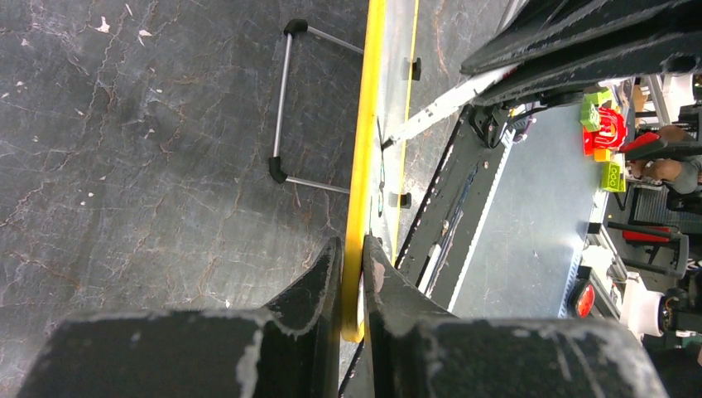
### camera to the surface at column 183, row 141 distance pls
11.1 inches from the camera.

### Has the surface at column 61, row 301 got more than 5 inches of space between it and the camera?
yep

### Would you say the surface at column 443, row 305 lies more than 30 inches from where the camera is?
nope

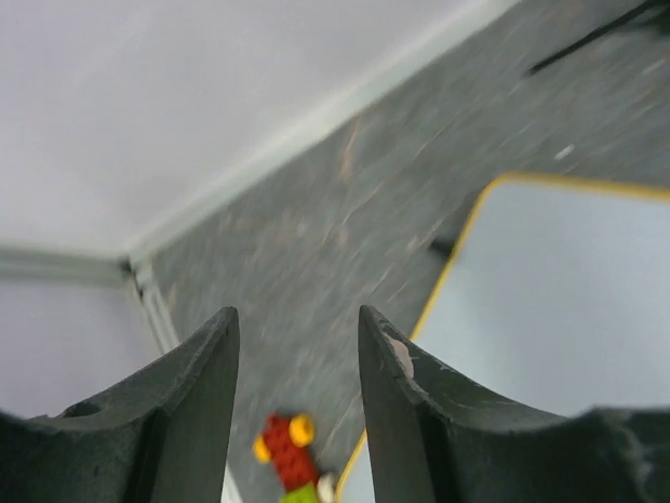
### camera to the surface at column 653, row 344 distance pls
15.6 inches from the camera.

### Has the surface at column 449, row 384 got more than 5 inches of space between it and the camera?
nope

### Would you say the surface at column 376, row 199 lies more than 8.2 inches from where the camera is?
yep

